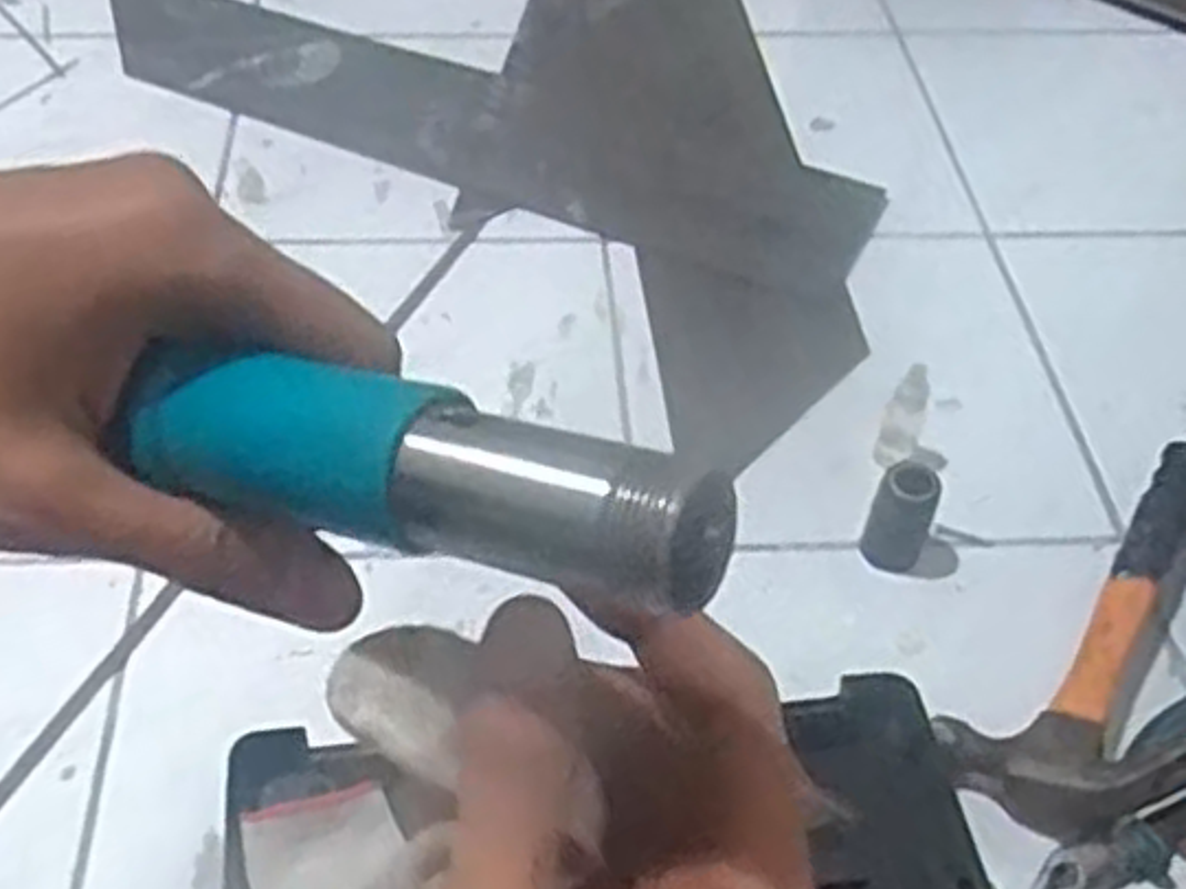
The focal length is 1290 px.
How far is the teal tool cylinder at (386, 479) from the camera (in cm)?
22.6
